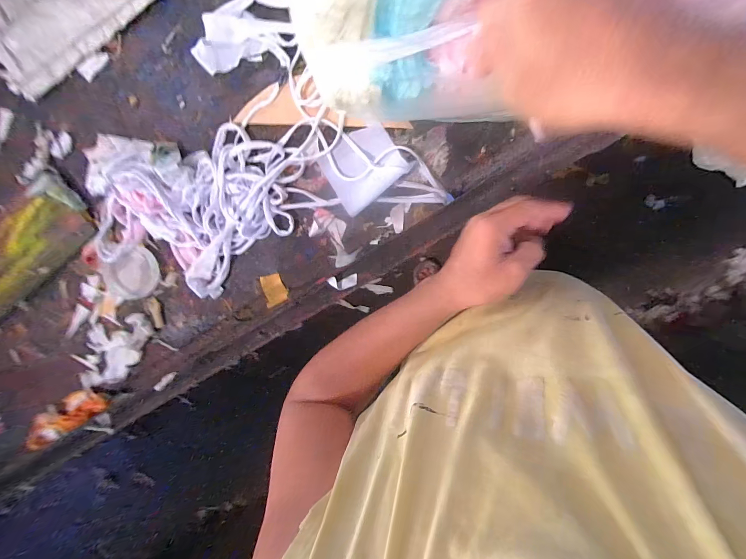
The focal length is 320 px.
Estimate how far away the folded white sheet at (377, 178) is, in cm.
48.0
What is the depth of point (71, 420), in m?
0.579
